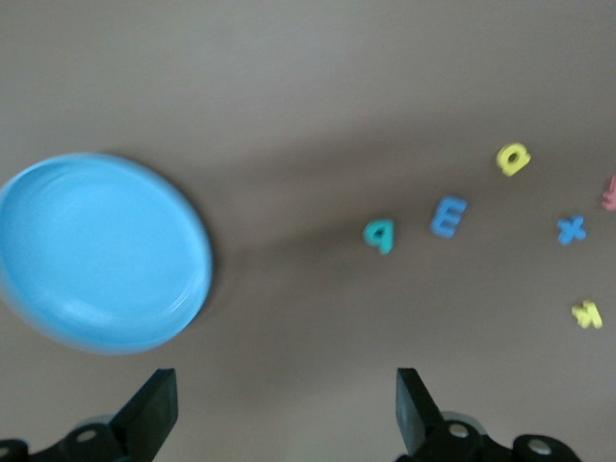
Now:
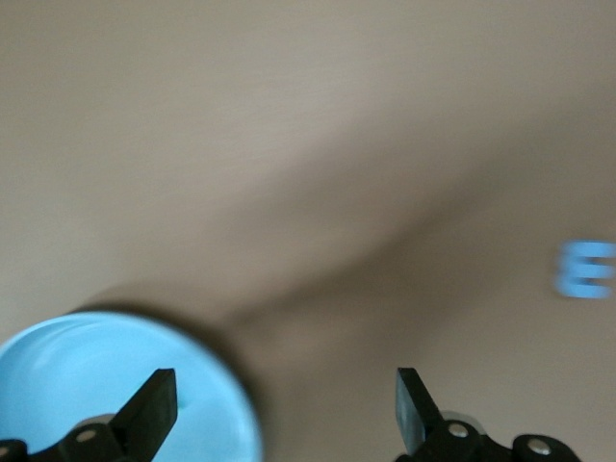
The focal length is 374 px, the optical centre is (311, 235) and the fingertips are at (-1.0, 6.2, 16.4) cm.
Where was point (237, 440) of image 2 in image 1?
[192, 287]
